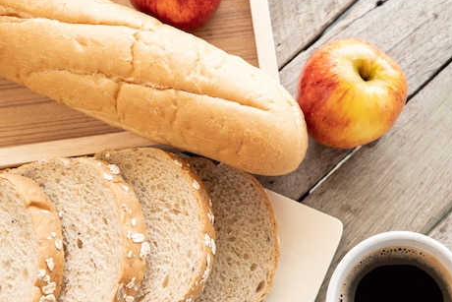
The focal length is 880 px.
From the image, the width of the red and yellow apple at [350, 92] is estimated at 7 cm.
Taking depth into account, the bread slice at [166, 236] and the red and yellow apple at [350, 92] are 15 cm apart.
